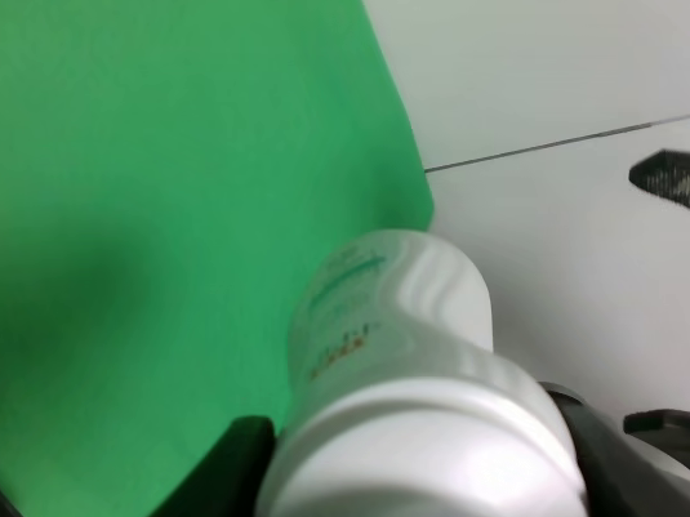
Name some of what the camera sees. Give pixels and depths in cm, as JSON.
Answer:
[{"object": "bottle", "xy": [409, 467], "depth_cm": 8.9}]

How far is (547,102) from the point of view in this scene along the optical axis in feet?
2.36

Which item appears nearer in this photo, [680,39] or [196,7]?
[196,7]

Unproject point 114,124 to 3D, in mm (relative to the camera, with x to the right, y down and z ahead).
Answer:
(-124, -72, 431)

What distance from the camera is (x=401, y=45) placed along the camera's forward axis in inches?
28.15

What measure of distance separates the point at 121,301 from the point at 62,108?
10.3cm

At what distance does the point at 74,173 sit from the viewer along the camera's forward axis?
0.41 metres

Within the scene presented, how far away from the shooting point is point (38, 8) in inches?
15.78

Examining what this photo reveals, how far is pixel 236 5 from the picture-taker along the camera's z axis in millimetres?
531

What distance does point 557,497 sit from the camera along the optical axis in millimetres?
91

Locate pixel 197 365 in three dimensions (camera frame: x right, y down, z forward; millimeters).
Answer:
(-87, 63, 465)

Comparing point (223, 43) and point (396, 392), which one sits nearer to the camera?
point (396, 392)

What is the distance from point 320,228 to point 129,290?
0.639 feet

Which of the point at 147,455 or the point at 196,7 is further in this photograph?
the point at 196,7

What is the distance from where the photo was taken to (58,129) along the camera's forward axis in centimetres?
40.2

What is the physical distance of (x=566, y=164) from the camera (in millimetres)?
749

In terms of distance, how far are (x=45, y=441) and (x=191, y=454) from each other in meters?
0.10

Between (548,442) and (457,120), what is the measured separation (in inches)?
26.90
